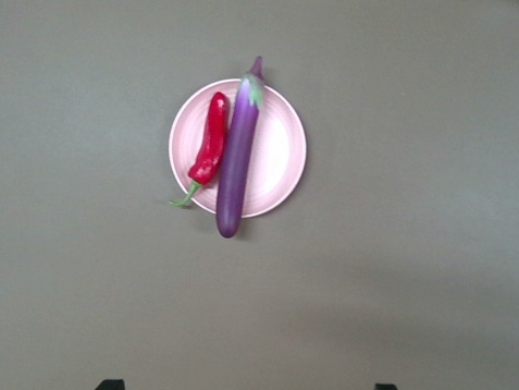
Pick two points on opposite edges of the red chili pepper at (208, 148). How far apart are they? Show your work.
Actual size ≈ 15.7 cm
Opposite edges: (187, 202), (228, 101)
Apparent size = √((228 - 187)² + (202 - 101)²) = 109 px
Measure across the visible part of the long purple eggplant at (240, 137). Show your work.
Actual size ≈ 24.5 cm
Opposite edges: (223, 235), (255, 61)
Apparent size = √((255 - 223)² + (235 - 61)²) = 177 px
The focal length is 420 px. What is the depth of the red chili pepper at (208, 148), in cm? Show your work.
Distance = focal length · actual size / apparent size = 420 · 15.7 / 109 = 60.5 cm
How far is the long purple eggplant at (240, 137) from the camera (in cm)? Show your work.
Distance = focal length · actual size / apparent size = 420 · 24.5 / 177 = 58.1 cm
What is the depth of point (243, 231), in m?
0.66
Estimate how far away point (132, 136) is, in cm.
63.8
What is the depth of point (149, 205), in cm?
65.1
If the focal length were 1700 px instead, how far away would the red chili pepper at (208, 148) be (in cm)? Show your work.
Distance = focal length · actual size / apparent size = 1700 · 15.7 / 109 = 244.9 cm
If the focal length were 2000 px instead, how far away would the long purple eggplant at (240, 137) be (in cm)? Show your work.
Distance = focal length · actual size / apparent size = 2000 · 24.5 / 177 = 276.8 cm
